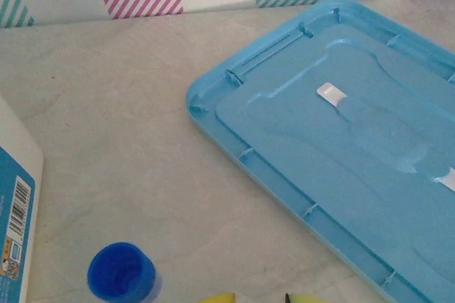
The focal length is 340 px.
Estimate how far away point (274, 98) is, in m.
0.330
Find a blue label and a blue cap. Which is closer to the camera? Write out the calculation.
Blue label: at (9, 187), depth ≈ 23.1 cm
Blue cap: at (122, 273), depth ≈ 9.1 cm
Depths: 9.1 < 23.1
Answer: blue cap
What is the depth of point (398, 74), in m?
0.345
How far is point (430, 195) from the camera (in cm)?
27.7
